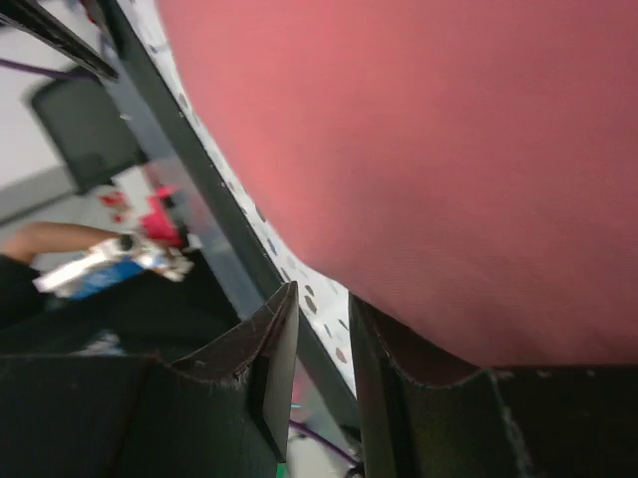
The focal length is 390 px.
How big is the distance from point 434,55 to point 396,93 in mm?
11

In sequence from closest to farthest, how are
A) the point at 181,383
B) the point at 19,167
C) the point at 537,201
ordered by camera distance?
the point at 181,383, the point at 537,201, the point at 19,167

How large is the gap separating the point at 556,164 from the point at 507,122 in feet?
0.03

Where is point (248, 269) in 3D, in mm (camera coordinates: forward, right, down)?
(394, -79, 24)

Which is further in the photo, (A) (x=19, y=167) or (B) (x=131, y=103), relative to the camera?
(A) (x=19, y=167)

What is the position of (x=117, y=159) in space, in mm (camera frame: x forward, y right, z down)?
(1388, -748, -305)

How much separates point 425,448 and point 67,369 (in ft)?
0.15

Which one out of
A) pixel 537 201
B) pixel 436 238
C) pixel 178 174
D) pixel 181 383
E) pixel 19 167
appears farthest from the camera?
pixel 19 167

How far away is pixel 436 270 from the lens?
0.09 m

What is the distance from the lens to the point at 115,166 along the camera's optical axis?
1394 millimetres

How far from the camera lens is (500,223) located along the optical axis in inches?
2.91

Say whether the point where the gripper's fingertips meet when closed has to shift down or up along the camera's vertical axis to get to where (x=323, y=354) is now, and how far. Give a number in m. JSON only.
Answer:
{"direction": "down", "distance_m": 0.066}

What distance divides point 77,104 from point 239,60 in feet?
5.07

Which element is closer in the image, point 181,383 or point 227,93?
point 181,383

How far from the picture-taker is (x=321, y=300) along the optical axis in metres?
0.24

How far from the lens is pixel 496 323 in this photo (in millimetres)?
86

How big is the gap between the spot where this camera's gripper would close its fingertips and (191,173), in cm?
29.8

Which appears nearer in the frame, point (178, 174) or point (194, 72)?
point (194, 72)

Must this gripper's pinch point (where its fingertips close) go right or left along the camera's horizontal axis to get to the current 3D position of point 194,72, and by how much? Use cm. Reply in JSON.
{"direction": "left", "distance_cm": 4.3}

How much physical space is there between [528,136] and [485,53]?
0.01 m

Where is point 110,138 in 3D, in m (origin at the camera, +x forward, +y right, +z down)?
(1.371, -0.765, -0.375)

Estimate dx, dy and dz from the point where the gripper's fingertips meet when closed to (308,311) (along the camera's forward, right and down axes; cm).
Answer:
(13.2, -1.2, 2.9)

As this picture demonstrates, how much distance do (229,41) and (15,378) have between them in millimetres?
102

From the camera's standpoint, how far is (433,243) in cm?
8.8

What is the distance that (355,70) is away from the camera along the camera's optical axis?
3.22 inches

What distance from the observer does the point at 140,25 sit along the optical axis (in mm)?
292

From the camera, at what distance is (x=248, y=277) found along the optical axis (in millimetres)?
418
